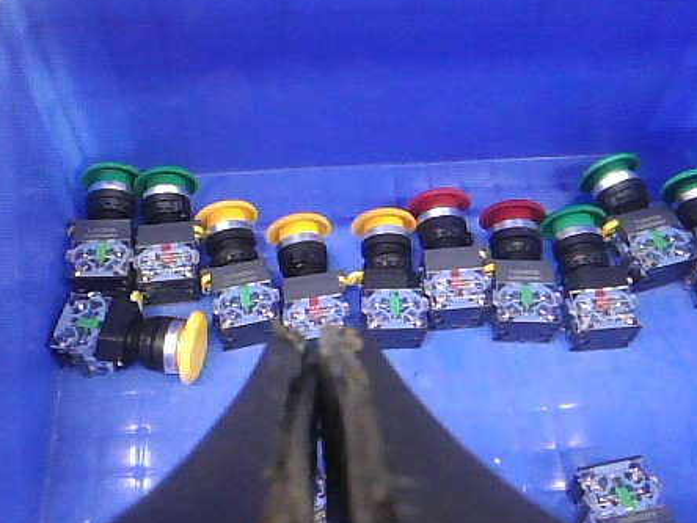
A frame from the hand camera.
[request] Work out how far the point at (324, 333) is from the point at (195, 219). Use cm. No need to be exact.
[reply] roughly 34 cm
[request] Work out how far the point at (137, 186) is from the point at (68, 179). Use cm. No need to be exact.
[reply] roughly 4 cm
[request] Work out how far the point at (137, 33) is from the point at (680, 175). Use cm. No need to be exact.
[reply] roughly 32 cm
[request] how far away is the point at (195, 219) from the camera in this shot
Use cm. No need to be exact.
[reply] roughly 44 cm
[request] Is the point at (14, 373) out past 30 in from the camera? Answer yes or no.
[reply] no
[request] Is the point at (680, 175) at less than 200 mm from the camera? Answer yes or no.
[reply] no
